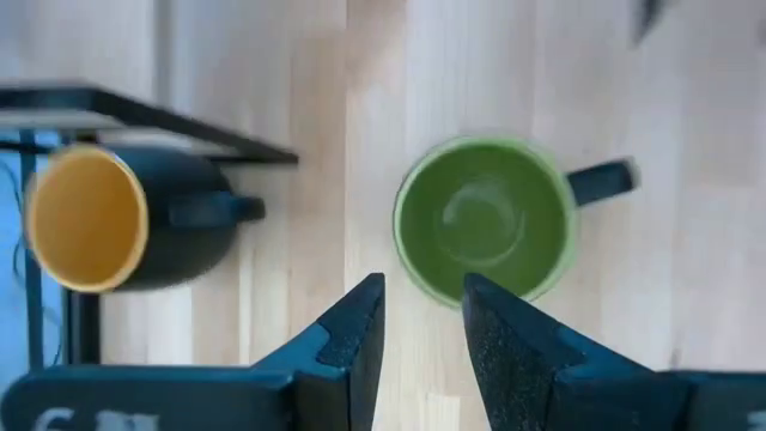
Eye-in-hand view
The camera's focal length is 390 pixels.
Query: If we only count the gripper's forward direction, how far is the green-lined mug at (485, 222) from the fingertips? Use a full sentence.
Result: To be level with the green-lined mug at (485, 222), the gripper must still advance 15.2 cm.
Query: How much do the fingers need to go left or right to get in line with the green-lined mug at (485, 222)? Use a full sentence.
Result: Taken left-right from the claw, the green-lined mug at (485, 222) is located 5.7 cm to the right.
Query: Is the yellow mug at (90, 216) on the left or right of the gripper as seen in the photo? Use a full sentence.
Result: Measured against the claw, the yellow mug at (90, 216) lies left.
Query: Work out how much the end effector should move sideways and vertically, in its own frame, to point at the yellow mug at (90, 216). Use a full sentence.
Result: In the gripper's frame, pointing the fingers straight at the yellow mug at (90, 216) calls for a shift of 21.3 cm to the left and 3.2 cm down.
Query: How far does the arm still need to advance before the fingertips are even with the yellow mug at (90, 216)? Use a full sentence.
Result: Along the gripper's pointing direction, the yellow mug at (90, 216) lies ahead of the fingertips by 15.0 cm.
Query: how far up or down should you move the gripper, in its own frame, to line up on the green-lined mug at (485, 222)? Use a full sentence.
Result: The up/down move of the end effector in its own frame that lines it up with the green-lined mug at (485, 222) is 3.7 cm down.
